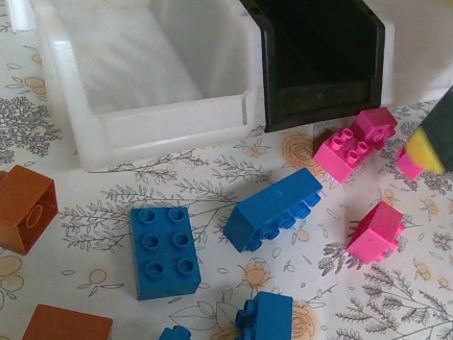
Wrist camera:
Which direction, left or right as seen in the image, should the longest blue lego at (x=276, y=209) be nudged to get it closer to the studs-up blue lego at (x=164, y=250)?
Answer:
left
If the picture were reflected across its vertical centre line, is the studs-up blue lego at (x=164, y=250) then to the left or right of the longest blue lego at (x=276, y=209)?
Answer:
right
